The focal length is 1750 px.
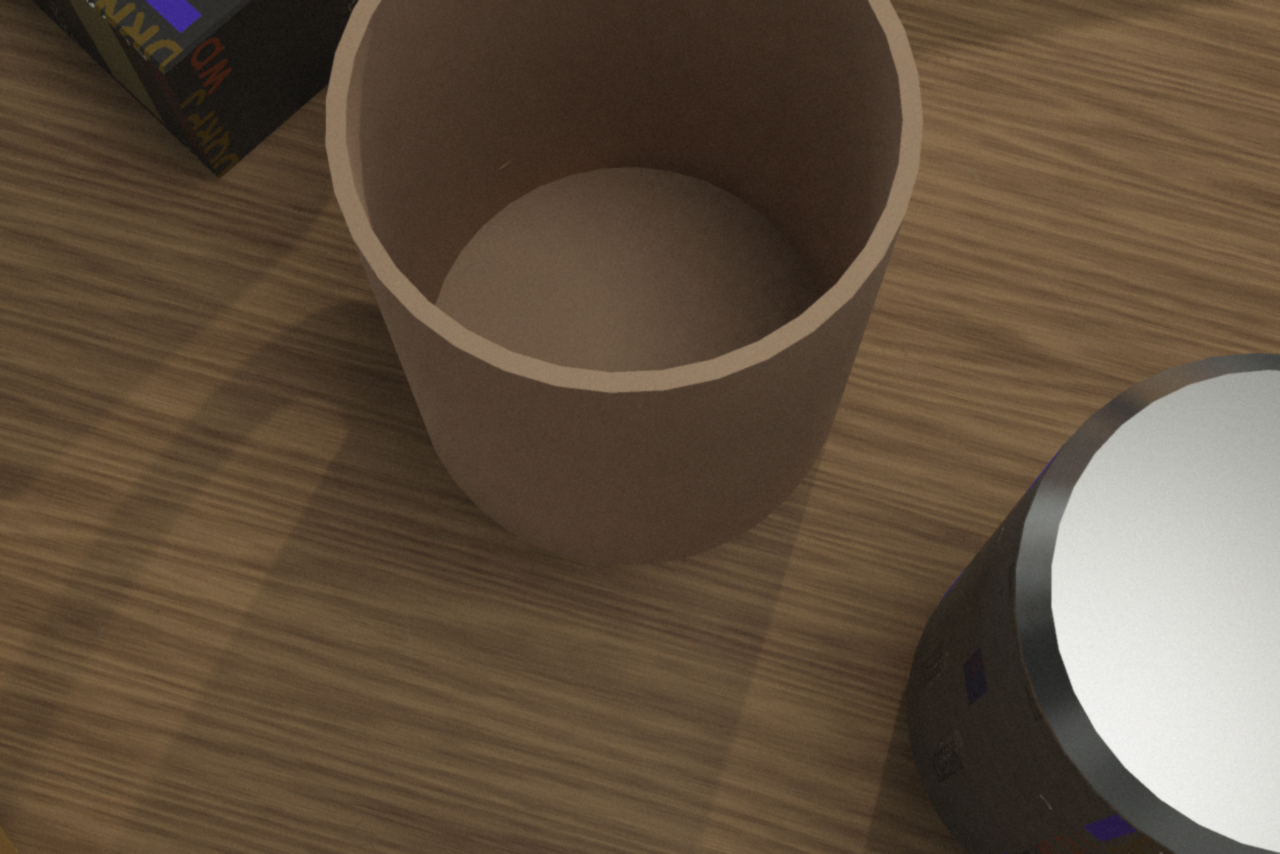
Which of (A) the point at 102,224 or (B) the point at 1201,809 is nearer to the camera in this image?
(B) the point at 1201,809

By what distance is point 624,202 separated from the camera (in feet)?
1.203

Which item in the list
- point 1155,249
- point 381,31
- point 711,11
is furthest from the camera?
point 1155,249

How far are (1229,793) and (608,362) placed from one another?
16.6 cm

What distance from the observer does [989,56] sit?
15.02 inches

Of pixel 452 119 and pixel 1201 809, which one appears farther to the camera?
pixel 452 119

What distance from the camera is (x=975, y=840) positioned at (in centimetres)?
31.2

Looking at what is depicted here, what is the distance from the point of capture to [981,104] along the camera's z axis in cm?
37.8

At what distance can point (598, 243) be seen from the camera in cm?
36.4

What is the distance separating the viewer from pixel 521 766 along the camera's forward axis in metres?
0.335

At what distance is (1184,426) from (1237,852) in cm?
5.7

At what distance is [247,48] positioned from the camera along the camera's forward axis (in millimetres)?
344

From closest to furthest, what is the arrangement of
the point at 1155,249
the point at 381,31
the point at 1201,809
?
the point at 1201,809 → the point at 381,31 → the point at 1155,249

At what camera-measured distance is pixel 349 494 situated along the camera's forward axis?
35.2 centimetres

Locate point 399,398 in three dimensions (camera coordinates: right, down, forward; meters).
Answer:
(-0.049, -0.006, 0.358)

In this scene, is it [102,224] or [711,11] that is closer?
[711,11]

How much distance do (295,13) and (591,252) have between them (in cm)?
7.6

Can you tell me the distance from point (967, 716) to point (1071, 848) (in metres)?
0.026

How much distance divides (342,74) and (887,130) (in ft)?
0.275

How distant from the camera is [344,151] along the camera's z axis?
0.839ft

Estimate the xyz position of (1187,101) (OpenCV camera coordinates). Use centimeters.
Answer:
(11.8, -7.0, 37.8)

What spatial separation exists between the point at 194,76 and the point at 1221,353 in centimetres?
21.4

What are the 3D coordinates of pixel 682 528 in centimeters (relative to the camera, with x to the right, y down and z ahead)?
(0.8, 1.9, 32.4)
